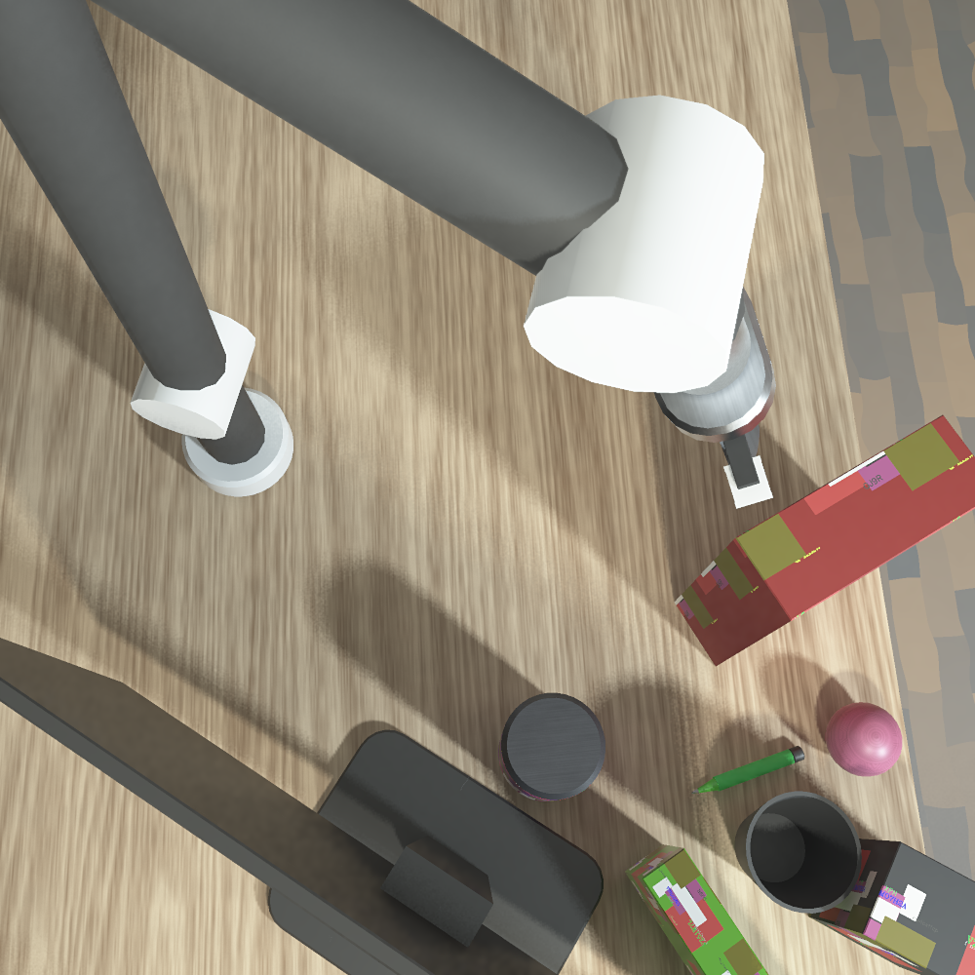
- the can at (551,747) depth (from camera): 754mm
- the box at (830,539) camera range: 685mm
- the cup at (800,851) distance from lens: 837mm
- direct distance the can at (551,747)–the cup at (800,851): 239mm
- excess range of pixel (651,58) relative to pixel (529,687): 178mm
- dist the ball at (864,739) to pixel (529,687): 260mm
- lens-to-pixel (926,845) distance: 1679mm
